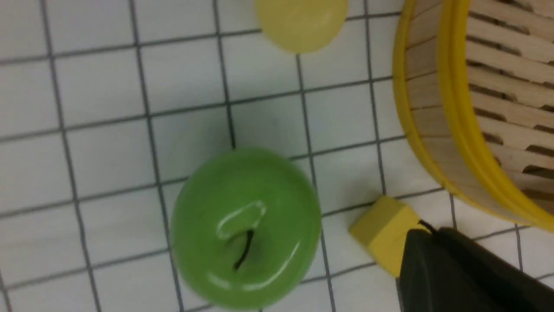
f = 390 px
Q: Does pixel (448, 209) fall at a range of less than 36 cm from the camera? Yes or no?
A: yes
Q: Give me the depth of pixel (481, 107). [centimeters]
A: 24.1
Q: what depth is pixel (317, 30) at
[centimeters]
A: 22.3
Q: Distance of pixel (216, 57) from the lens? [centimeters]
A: 23.9
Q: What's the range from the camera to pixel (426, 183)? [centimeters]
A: 26.9
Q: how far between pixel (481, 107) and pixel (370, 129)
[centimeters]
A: 6.8
